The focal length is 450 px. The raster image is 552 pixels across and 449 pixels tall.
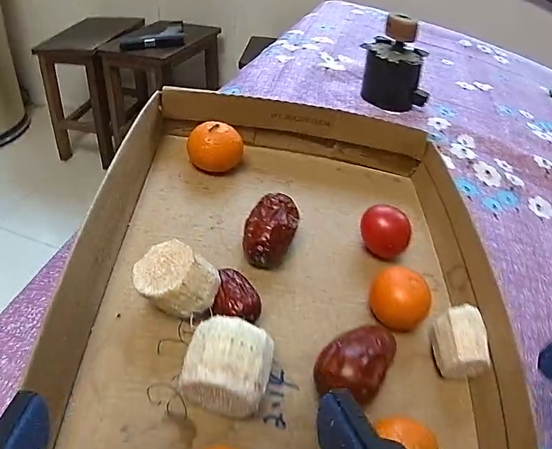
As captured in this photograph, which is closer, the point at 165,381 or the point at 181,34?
the point at 165,381

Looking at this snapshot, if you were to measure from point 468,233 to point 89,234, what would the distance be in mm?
211

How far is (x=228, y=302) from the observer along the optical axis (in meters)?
0.20

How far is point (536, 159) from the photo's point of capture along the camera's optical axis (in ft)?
1.26

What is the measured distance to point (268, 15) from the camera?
1.41m

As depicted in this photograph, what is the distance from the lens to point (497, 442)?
6.95 inches

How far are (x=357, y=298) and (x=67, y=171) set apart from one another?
157.0 cm

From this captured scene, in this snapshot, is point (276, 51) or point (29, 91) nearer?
point (276, 51)

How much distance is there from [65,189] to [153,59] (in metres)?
0.59

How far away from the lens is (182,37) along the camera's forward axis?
1.31 meters

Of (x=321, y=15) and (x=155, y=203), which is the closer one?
(x=155, y=203)

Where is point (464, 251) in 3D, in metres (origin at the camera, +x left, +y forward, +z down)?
(-0.114, 0.256, 0.013)

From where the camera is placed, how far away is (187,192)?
0.913ft

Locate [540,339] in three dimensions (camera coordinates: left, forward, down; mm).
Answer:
(-170, 243, 64)

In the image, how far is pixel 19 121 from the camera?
174.5 cm

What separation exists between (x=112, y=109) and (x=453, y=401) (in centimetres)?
144.1

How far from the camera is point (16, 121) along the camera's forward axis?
5.657 feet
